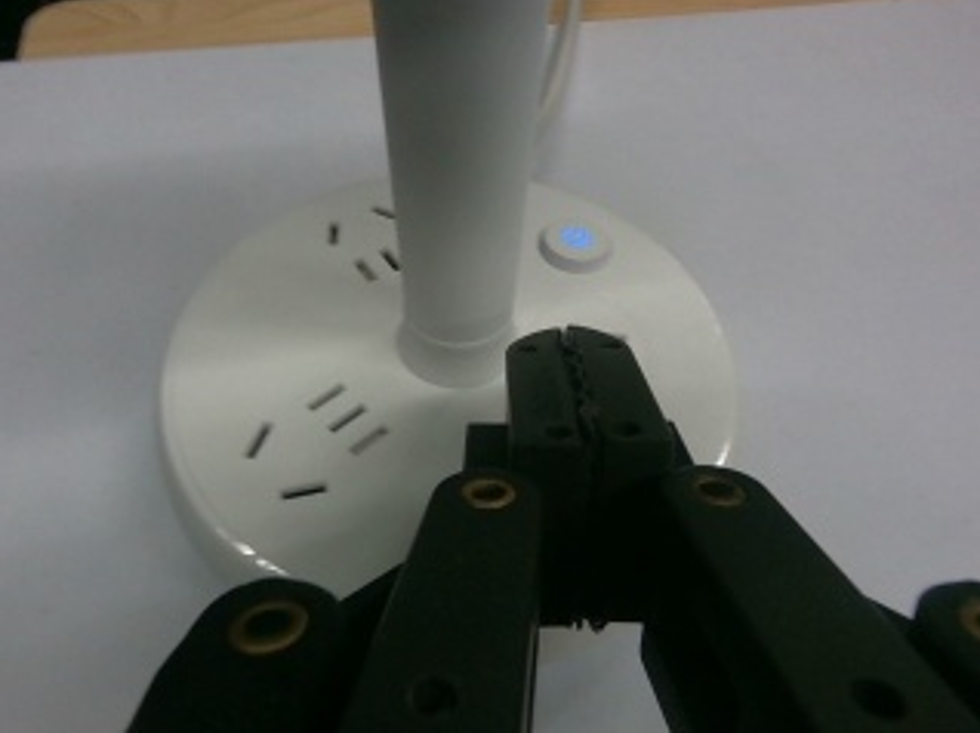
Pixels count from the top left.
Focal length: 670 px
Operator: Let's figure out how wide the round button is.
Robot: 0.7 in
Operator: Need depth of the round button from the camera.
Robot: 6.1 in
